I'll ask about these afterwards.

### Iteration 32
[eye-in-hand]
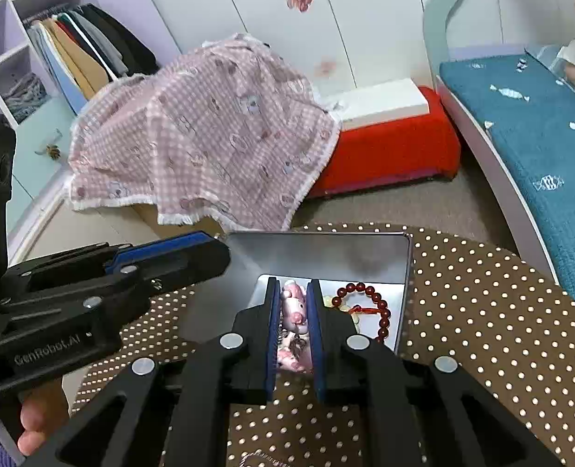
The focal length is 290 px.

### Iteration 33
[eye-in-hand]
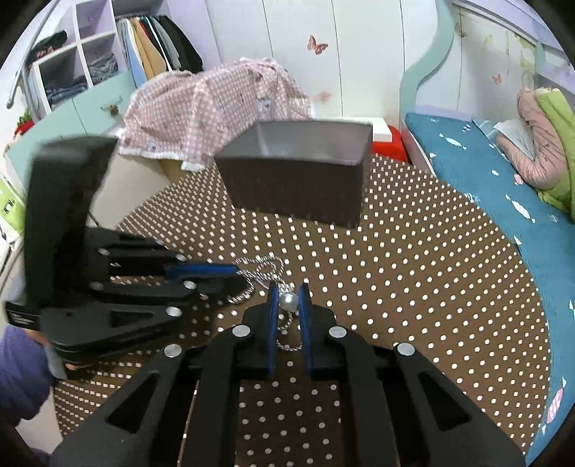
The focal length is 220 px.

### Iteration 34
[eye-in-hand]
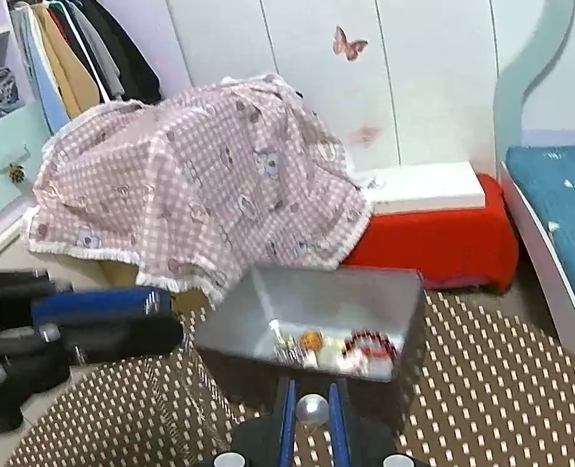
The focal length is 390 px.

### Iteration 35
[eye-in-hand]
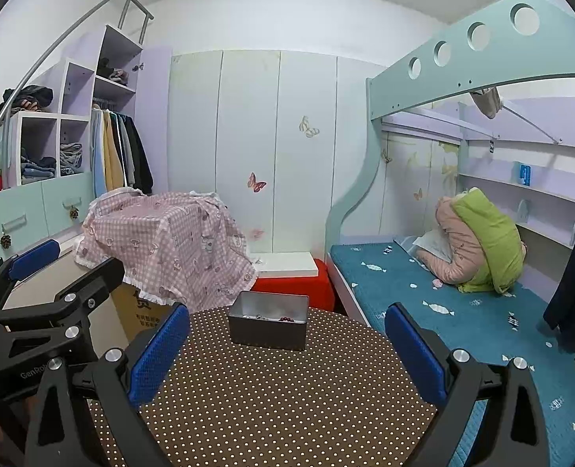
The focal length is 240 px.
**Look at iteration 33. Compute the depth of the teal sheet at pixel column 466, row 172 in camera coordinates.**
The teal sheet at pixel column 466, row 172 sits about 0.651 meters away.

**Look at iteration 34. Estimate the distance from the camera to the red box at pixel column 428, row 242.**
Maybe 1.192 meters.

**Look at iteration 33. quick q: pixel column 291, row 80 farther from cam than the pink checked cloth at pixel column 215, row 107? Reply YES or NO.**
YES

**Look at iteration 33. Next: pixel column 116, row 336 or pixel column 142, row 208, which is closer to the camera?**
Pretty sure it's pixel column 116, row 336.

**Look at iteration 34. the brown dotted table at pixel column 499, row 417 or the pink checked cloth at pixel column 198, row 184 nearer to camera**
The brown dotted table.

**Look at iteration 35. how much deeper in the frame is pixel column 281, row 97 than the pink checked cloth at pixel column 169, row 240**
It's 0.569 meters farther away.

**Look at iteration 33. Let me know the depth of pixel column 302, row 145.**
Roughly 0.185 meters from the viewpoint.

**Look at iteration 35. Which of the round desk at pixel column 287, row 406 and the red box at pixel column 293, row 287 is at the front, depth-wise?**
the round desk

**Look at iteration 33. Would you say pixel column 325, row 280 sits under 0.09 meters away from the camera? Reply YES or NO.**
NO

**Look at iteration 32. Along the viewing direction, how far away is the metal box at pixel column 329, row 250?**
About 0.203 meters.

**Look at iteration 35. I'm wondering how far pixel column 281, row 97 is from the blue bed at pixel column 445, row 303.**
About 1.571 meters apart.

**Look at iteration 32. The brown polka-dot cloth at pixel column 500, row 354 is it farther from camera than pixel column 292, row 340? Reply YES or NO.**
YES

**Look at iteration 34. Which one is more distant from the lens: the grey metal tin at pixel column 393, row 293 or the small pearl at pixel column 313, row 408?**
The grey metal tin is the farther one.

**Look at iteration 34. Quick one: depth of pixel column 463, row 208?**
I'd say 1.143 meters.

